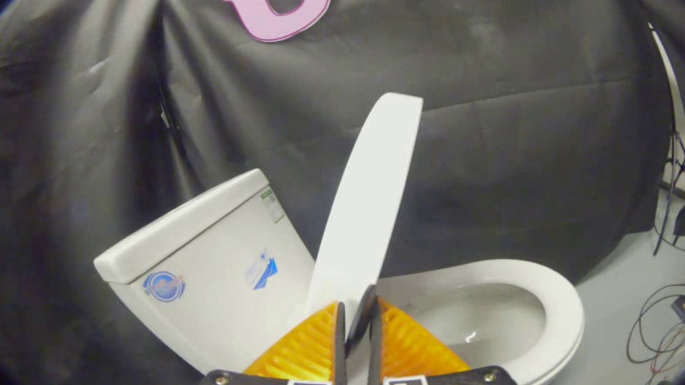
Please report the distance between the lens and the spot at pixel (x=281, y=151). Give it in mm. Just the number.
580
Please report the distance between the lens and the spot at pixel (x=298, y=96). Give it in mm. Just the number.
516
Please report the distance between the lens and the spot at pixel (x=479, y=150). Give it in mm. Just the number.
473
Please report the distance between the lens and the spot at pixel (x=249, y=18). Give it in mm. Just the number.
454
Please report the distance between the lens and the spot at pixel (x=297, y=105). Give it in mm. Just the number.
525
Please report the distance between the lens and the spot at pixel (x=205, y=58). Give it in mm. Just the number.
514
